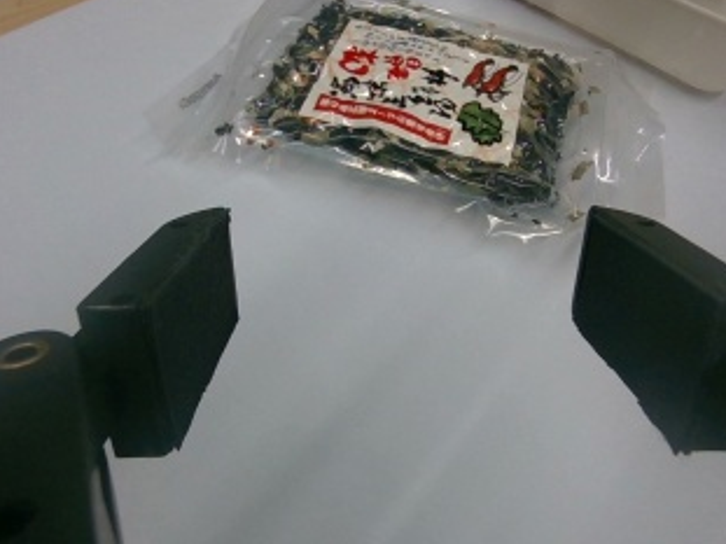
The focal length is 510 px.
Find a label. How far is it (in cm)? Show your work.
Pixel: (419, 87)
Opposite edges: (325, 66), (516, 114)
Apparent size = √((516 − 325)² + (114 − 66)²) = 197 px
Real size ≈ 11.6 cm
Distance from the camera = focal length × real size / apparent size = 510 × 11.6 / 197 = 30.0 cm
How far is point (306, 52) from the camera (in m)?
0.31
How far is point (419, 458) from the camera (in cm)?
20.0
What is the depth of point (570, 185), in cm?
27.4
